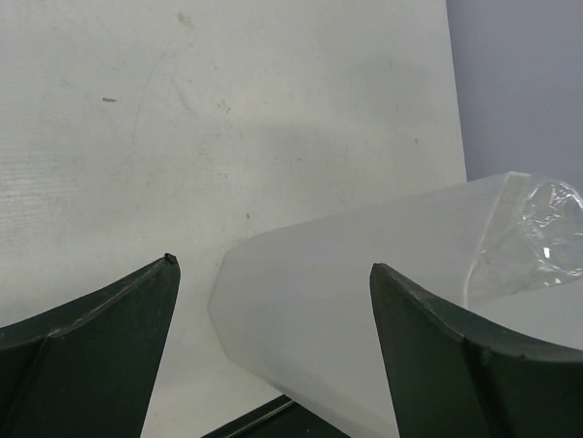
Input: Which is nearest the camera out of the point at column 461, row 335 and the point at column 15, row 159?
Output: The point at column 461, row 335.
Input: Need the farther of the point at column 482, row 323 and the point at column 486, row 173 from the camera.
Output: The point at column 486, row 173.
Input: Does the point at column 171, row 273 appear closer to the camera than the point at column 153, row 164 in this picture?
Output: Yes.
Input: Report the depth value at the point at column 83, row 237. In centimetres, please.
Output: Approx. 33.0 cm.
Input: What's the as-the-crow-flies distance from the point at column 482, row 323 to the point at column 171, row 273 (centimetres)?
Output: Approx. 10.5 cm.
